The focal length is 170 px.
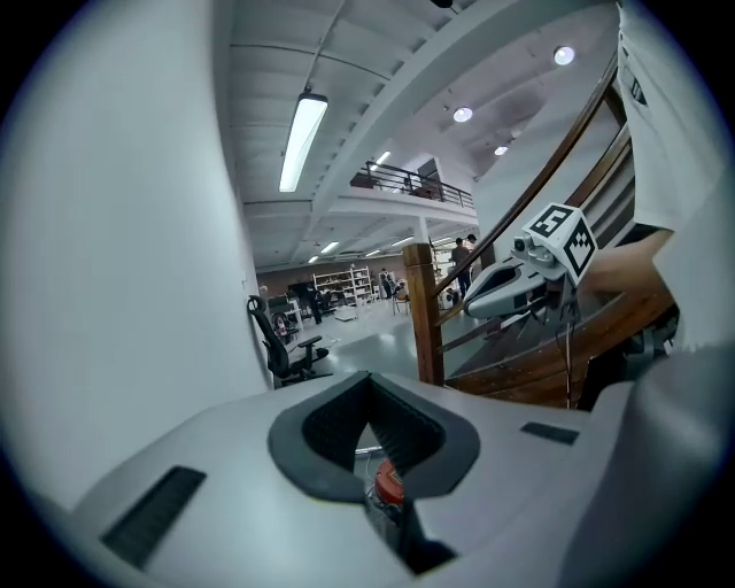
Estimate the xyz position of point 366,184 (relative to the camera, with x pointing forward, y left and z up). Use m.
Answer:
(3.594, -0.016, 2.445)

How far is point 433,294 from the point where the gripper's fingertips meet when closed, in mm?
1166

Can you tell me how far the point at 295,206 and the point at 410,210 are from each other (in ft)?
8.316

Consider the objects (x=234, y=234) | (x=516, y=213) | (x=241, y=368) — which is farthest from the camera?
(x=234, y=234)

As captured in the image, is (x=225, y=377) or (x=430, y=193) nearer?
(x=225, y=377)

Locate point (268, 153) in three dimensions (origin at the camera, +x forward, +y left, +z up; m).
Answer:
(1.356, 1.007, 1.418)

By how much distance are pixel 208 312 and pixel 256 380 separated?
78.7 centimetres

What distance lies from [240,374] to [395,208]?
3.827m

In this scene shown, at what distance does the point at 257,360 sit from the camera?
133.7 cm

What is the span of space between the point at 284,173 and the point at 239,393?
1.746 meters

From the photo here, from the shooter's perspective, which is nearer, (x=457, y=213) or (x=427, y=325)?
(x=427, y=325)

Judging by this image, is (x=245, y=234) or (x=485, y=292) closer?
(x=485, y=292)

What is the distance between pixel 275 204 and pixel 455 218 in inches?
189.58

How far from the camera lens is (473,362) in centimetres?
132.0

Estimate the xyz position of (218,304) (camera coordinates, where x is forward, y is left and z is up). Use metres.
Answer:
(0.688, 0.713, -0.068)

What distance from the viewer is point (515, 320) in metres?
1.761

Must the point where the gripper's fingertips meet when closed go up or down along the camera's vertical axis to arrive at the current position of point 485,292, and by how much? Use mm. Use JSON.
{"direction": "up", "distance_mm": 52}

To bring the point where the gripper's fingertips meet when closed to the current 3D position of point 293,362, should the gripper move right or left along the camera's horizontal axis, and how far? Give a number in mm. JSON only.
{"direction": "left", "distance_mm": 682}

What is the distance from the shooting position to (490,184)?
173.9cm

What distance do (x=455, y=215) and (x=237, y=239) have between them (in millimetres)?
5447

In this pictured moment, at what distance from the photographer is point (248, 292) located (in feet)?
5.682

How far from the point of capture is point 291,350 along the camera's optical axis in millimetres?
1587

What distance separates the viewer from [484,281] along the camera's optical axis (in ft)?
0.714

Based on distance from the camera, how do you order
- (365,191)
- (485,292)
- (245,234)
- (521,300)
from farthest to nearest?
(365,191)
(245,234)
(485,292)
(521,300)

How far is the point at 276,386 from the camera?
1.767 meters

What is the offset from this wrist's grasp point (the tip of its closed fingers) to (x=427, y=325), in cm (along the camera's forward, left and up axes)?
(106.8, -43.0, -19.4)

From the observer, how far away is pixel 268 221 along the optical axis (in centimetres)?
309.8
